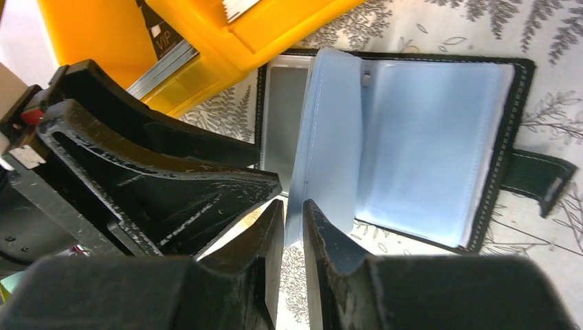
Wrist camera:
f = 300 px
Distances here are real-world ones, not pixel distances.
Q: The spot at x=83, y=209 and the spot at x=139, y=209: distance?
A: 23 mm.
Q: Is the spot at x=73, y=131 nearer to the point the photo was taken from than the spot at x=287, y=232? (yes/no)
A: Yes.
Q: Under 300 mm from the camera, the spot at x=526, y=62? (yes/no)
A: Yes.
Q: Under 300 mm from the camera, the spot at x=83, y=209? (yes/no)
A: Yes.
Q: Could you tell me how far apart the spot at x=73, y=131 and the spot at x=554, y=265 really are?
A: 224 mm.
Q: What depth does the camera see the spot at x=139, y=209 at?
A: 148 mm.
